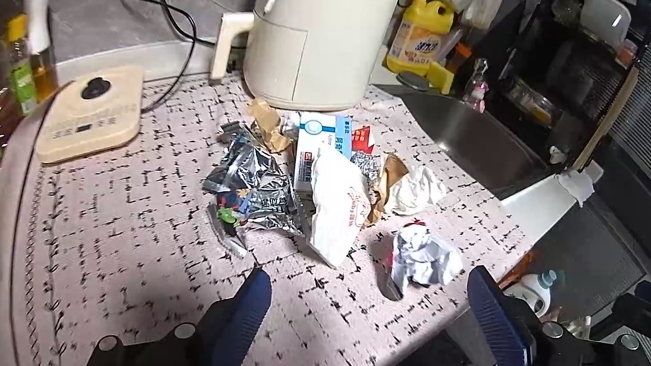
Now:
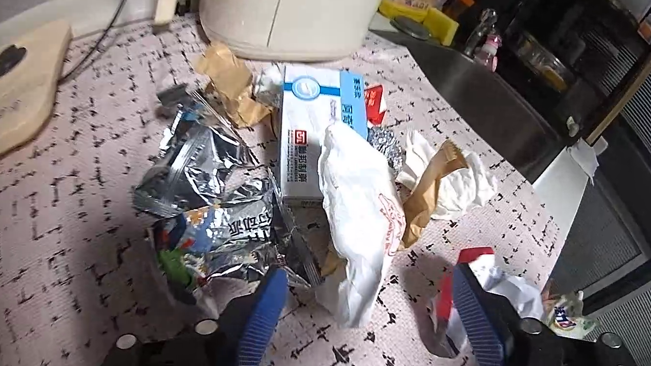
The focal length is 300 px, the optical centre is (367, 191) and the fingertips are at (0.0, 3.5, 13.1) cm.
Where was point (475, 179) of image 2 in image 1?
[428, 186]
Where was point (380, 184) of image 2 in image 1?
[350, 181]
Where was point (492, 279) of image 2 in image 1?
[423, 243]
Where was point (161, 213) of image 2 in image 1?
[221, 190]
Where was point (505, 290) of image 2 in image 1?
[429, 248]
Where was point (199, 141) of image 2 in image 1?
[247, 153]
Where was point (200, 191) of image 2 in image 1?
[246, 181]
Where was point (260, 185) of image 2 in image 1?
[281, 183]
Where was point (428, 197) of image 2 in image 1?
[381, 190]
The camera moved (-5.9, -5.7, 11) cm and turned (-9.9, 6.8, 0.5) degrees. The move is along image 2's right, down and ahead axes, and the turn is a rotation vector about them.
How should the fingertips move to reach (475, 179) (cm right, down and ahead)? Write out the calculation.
Same point in image 1: (428, 186)
Lens distortion: small
Corrected for the turn = (428, 186) rotated by (9.9, -6.8, -0.5) degrees = (392, 134)
Parallax in x = 392 − 475 = -83 px
Pixels from centre = 392 − 367 = 25 px
Depth = (focal length × move right − pixels from centre × move ahead) ÷ parallax = (300 × (-5.9) − 25 × 11) ÷ (-83) = (-1770 − 275) ÷ (-83) = -2045 ÷ (-83) = 24.6 cm
Right of the camera ≈ 9.3 cm
Down from the camera ≈ -1.0 cm
From the fingertips = (right, down, depth) − fingertips = (9.3, -1.0, 24.6) − (0.0, 3.5, 13.1) = (9.3, -4.5, 11.5) cm
Would the fingertips close on that exact spot? no
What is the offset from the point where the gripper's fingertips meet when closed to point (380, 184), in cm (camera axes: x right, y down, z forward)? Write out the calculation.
Same point in image 1: (350, 181)
Lens distortion: small
Corrected for the turn = (350, 181) rotated by (9.9, -6.8, -0.5) degrees = (313, 128)
Parallax in x = 313 − 380 = -67 px
Pixels from centre = 313 − 367 = -54 px
Depth = (focal length × move right − pixels from centre × move ahead) ÷ parallax = (300 × (-5.9) − (-54) × 11) ÷ (-67) = (-1770 − (-594)) ÷ (-67) = -1176 ÷ (-67) = 17.6 cm
Right of the camera = (x − centre x) × depth ÷ focal length = (380 − 367) × 17.6 ÷ 300 = 0.8 cm
Down from the camera = (y − centre y) × depth ÷ focal length = (184 − 191) × 17.6 ÷ 300 = -0.4 cm
From the fingertips = (right, down, depth) − fingertips = (0.8, -0.4, 17.6) − (0.0, 3.5, 13.1) = (0.8, -3.9, 4.5) cm
Would the fingertips close on that exact spot? no
